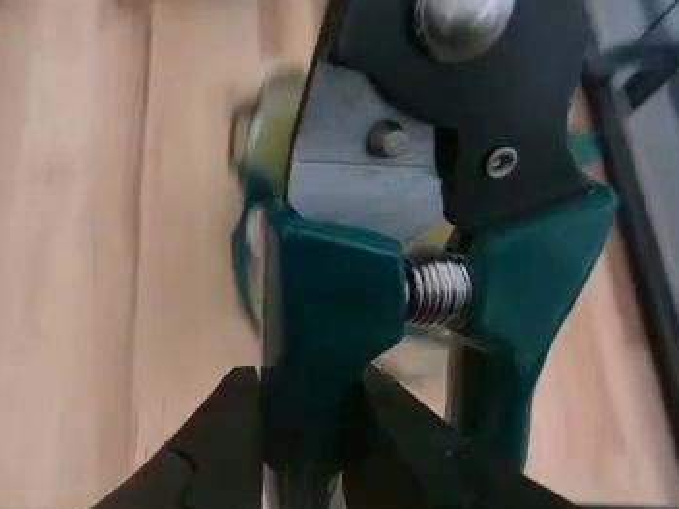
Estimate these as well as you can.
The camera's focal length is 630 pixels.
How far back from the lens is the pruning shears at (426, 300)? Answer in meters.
0.09 meters

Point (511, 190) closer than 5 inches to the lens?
yes

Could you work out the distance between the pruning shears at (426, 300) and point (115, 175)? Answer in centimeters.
41 centimeters

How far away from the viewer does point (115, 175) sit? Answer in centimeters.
46 centimeters

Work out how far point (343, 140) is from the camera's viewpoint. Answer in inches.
3 inches

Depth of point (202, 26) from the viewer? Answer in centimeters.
54 centimeters

